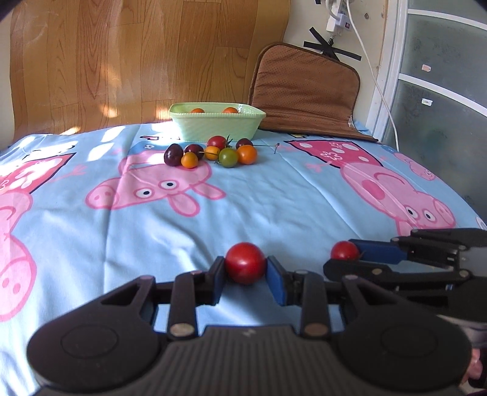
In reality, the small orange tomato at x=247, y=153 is 3 centimetres wide.
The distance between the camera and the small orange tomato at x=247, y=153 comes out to 30 centimetres.
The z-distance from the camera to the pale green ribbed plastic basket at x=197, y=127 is 36 centimetres.
